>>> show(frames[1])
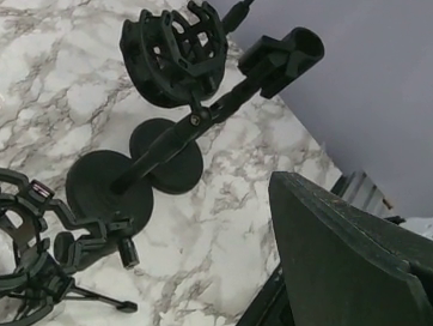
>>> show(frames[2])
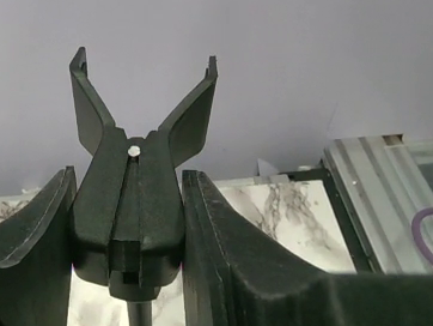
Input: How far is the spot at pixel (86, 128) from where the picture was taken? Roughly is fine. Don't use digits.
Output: six inches
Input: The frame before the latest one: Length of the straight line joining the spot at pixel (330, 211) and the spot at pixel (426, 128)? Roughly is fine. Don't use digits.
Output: thirty-one inches
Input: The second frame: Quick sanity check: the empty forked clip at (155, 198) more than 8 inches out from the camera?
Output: no
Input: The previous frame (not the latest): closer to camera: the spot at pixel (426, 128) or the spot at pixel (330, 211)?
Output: the spot at pixel (330, 211)
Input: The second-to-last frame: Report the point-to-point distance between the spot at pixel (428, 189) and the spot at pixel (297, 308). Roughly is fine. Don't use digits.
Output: thirty-three inches
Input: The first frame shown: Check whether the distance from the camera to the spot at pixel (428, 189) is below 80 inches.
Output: yes
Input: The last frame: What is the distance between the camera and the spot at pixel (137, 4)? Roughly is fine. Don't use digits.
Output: fifteen inches
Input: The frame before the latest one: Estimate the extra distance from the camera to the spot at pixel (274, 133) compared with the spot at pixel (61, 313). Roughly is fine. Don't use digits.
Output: fifteen inches
